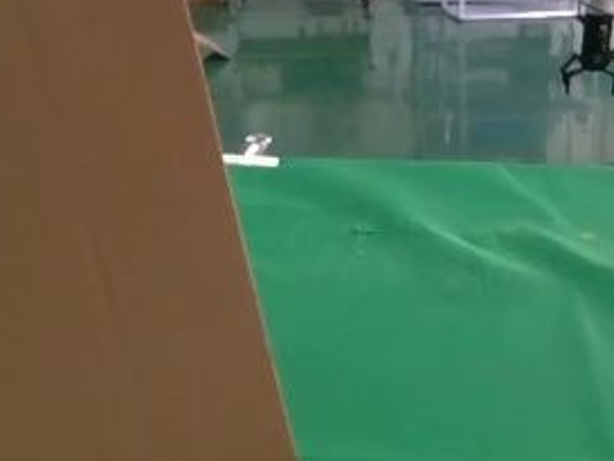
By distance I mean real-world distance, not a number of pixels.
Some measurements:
[request] what is distance between the point at x=576, y=277 and the point at x=3, y=268
[reply] around 413mm
[request] Would you say the point at x=576, y=277 sits under 400mm away from the camera? Answer yes or no.
[reply] no
[request] ok so the point at x=396, y=234 and the point at x=387, y=313, which one is further away from the camera in this shot
[reply] the point at x=396, y=234
[request] What's the distance from my viewpoint to the point at x=264, y=340?
[reply] around 349mm
